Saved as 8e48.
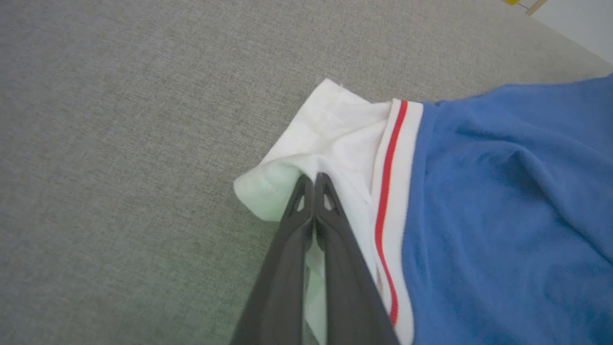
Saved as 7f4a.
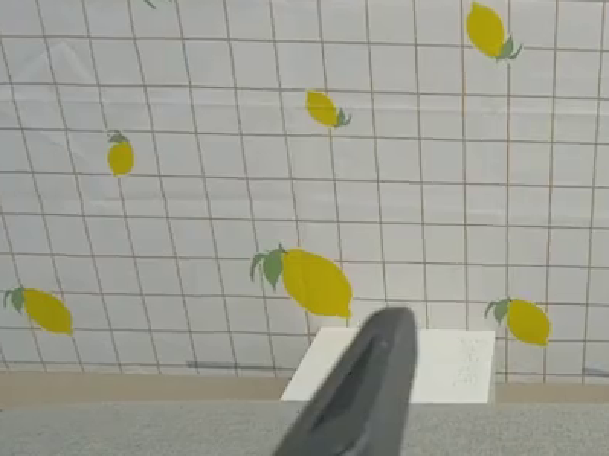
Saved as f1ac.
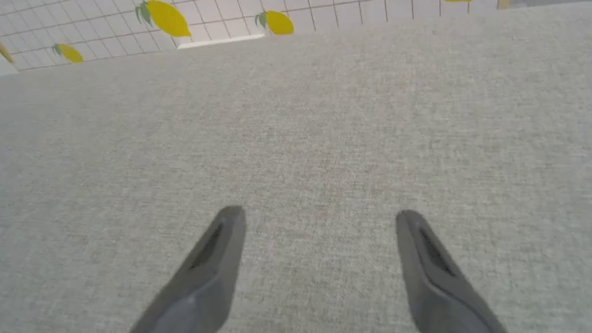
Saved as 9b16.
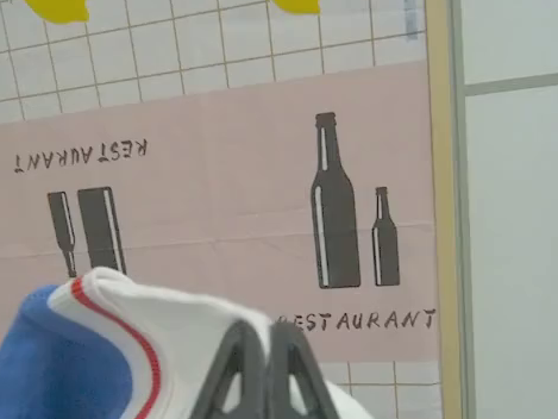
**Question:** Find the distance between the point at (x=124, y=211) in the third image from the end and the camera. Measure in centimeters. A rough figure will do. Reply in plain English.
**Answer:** 97 centimeters, roughly.

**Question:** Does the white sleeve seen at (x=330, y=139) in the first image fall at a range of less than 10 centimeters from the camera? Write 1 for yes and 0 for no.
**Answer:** 0

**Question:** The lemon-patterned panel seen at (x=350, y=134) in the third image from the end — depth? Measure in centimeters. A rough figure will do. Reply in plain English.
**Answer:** 86 centimeters from the camera.

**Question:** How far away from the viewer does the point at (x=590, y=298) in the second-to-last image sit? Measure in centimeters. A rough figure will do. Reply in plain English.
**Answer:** Close to 11 centimeters.

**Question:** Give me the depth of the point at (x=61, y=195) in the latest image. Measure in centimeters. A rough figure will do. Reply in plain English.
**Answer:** Estimated at 70 centimeters.

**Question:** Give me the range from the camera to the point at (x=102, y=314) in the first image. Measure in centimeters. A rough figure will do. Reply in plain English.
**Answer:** Roughly 10 centimeters.

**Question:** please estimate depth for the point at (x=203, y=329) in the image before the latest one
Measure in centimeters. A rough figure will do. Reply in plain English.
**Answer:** The depth is 8 centimeters.

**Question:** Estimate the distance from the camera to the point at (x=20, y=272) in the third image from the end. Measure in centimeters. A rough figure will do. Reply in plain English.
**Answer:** About 105 centimeters.

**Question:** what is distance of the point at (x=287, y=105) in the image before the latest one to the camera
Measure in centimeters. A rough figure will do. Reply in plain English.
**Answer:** Close to 22 centimeters.

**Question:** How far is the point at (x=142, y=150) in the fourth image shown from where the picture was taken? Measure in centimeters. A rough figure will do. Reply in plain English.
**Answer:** 67 centimeters from the camera.

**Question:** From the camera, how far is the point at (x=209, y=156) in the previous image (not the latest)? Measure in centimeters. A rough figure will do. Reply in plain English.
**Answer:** Somewhere near 20 centimeters.

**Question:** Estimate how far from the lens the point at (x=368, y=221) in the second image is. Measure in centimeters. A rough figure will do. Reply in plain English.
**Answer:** Its depth is about 90 centimeters.

